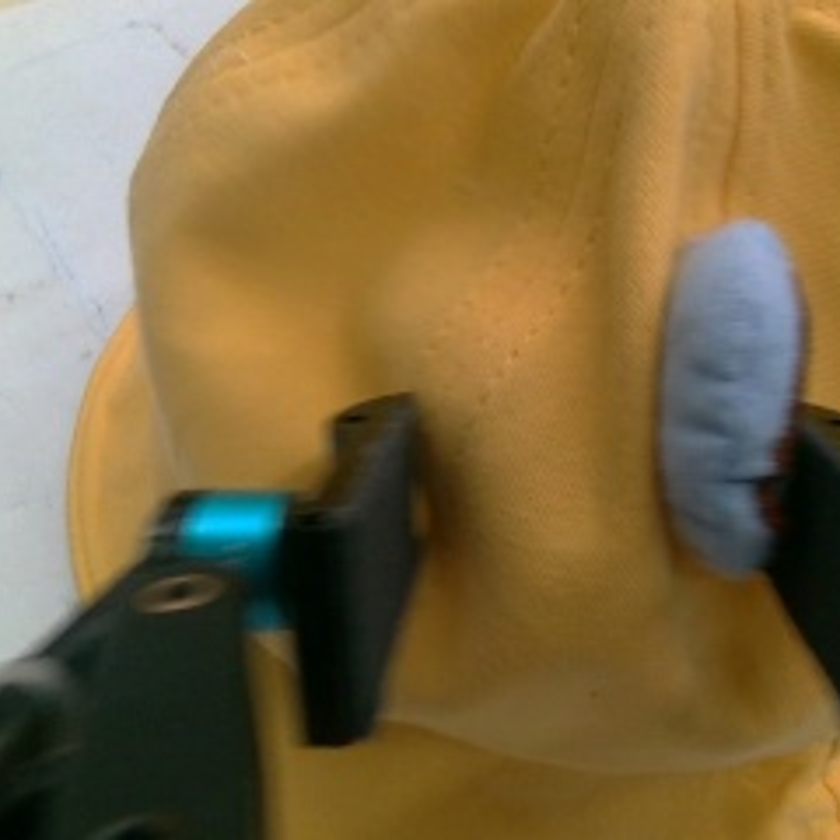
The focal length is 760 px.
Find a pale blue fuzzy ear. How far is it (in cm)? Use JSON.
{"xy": [729, 393], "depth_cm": 8.0}
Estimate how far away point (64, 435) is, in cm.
17.9
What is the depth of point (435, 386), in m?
0.09
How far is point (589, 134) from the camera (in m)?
0.09
